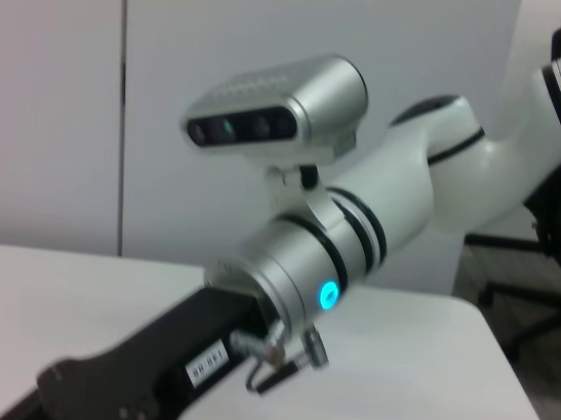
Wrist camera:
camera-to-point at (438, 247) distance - 0.702 m
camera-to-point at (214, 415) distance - 0.450 m
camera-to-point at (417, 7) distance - 0.612 m
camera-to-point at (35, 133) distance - 0.661 m
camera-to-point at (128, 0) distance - 0.615 m
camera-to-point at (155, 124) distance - 0.655 m
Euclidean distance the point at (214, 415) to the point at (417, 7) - 0.420 m
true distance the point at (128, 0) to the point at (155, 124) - 0.124 m
